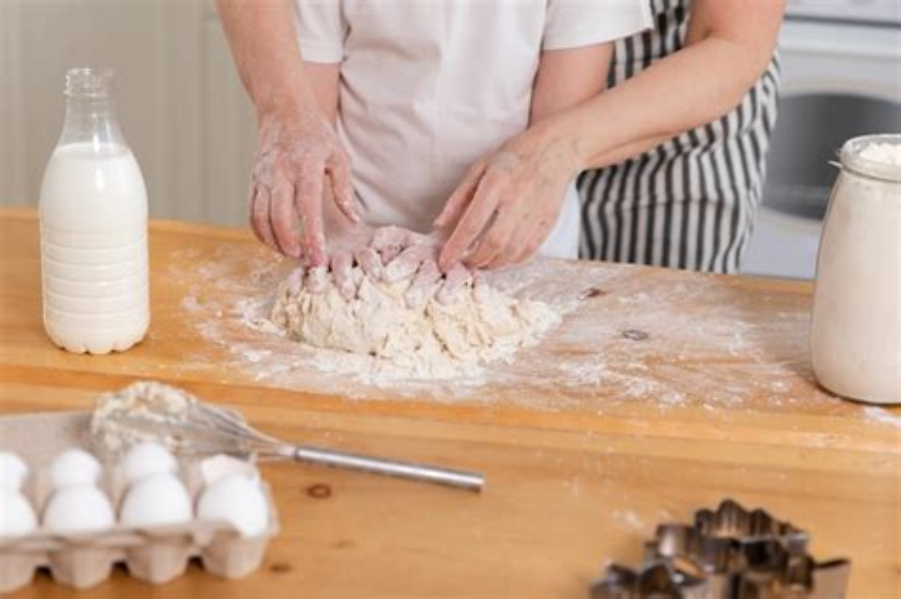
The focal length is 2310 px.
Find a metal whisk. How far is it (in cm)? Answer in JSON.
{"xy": [232, 436], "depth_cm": 159.0}
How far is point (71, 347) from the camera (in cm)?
180.7
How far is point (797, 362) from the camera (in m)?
1.868
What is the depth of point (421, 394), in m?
1.770
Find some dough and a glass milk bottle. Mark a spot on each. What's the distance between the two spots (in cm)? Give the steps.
Dough: pixel (413, 326), depth ≈ 186.0 cm
Glass milk bottle: pixel (94, 225), depth ≈ 176.2 cm
Difference across the image ≈ 25.5 cm
Depth difference = 186.0 - 176.2 = 9.8 cm
Distance = √(difference across the image² + depth difference²) = √(25.5² + 9.8²) = 27.3 cm
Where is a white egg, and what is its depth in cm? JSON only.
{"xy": [156, 502], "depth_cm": 146.1}
